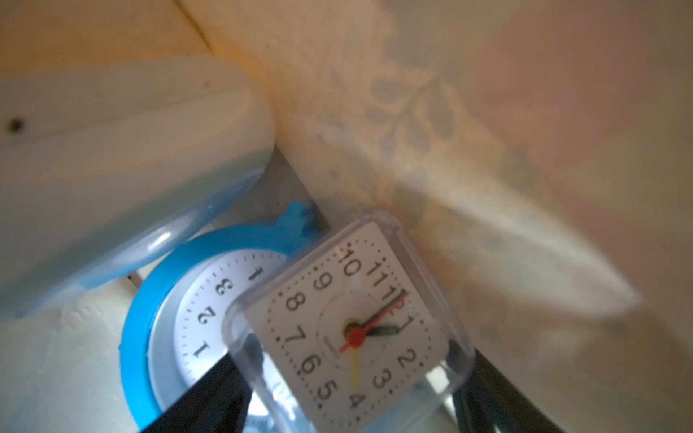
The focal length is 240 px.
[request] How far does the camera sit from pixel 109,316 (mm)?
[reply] Around 151 mm.
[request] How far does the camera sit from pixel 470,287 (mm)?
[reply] Around 133 mm.
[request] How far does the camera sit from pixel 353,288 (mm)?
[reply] Around 77 mm.
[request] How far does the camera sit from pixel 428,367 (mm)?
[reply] Around 76 mm.
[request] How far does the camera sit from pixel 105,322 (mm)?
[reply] Around 152 mm.
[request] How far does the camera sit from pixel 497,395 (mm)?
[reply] Around 65 mm.
